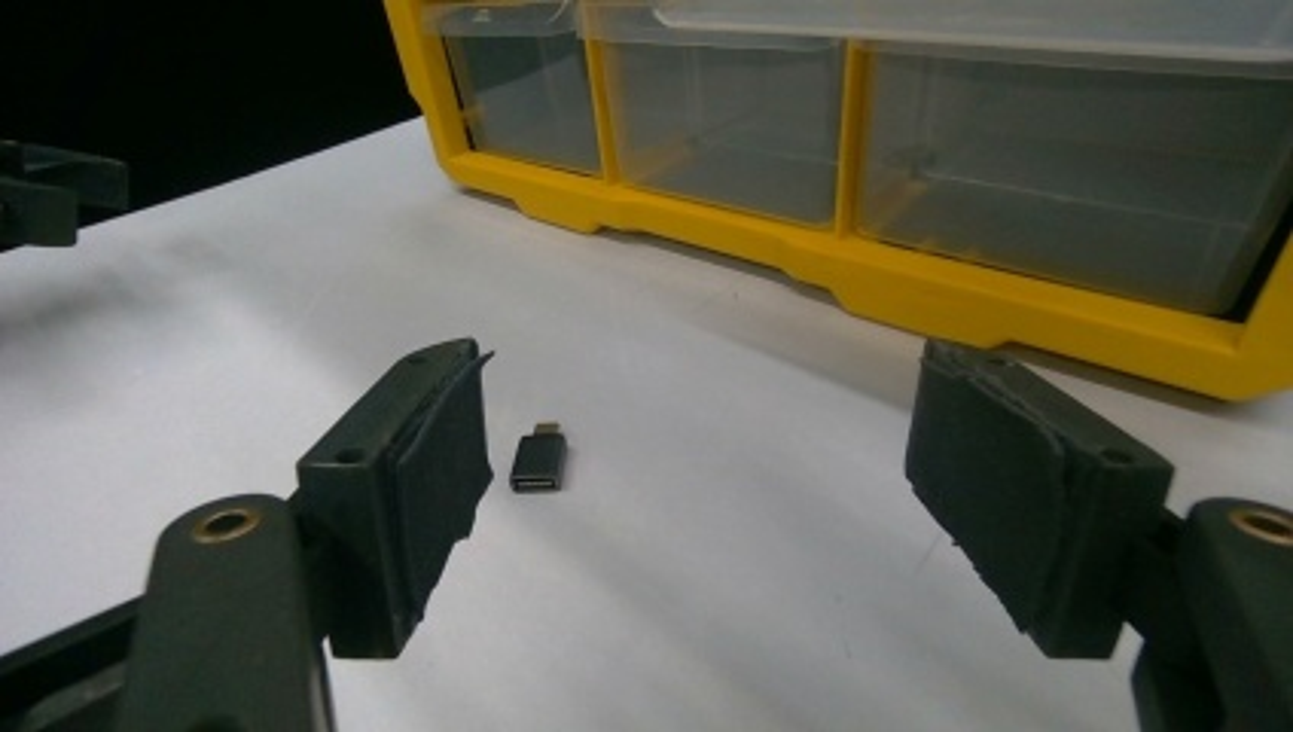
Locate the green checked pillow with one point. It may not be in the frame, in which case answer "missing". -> missing
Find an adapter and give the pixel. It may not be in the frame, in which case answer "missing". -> (541, 459)
